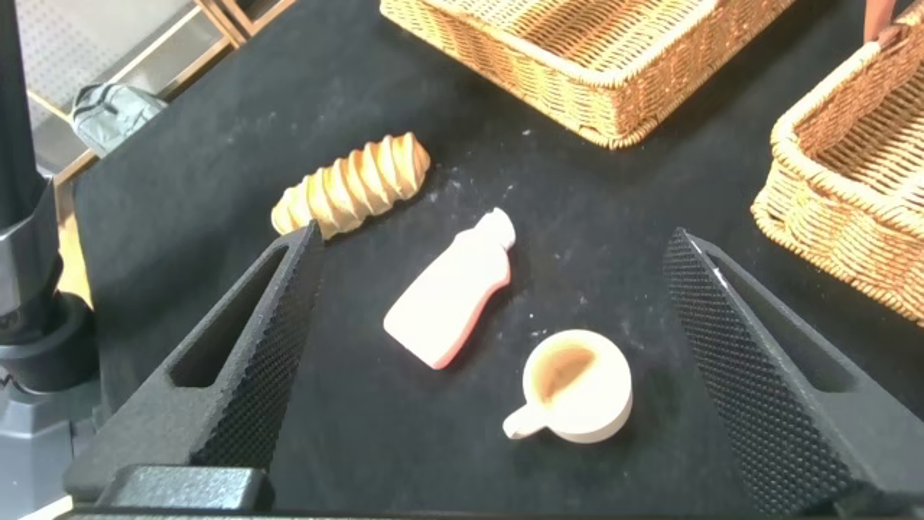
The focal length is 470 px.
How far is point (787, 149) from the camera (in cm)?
23.4
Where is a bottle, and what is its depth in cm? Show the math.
Location: (435, 312)
Opposite edges: (409, 348), (510, 222)
Span in the image = √((510 - 409)² + (348 - 222)²) = 161 px
Real span ≈ 11.2 cm
Depth = focal length · real span / span in the image = 470 · 11.2 / 161 = 32.7 cm
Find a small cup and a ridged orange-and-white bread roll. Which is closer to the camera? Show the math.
Small cup: pixel (575, 373), depth ≈ 28.3 cm
Ridged orange-and-white bread roll: pixel (354, 188), depth ≈ 39.0 cm
Comparison: 28.3 < 39.0
Closer: small cup
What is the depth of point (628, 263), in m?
0.307
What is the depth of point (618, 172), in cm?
34.3
